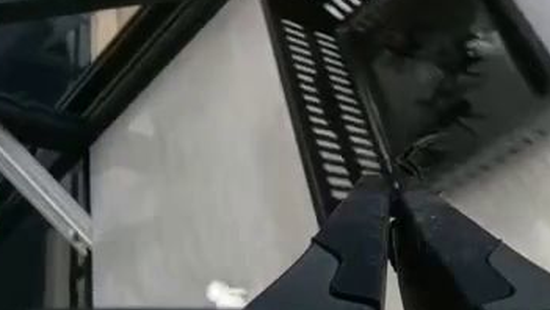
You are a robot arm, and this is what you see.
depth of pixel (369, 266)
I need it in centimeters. Around 7 centimeters
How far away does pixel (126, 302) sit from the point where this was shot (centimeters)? Around 42 centimeters
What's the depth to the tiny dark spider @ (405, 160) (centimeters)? Around 25 centimeters
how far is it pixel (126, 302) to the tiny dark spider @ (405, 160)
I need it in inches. Around 11 inches
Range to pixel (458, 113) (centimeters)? Around 24 centimeters
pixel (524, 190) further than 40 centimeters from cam No
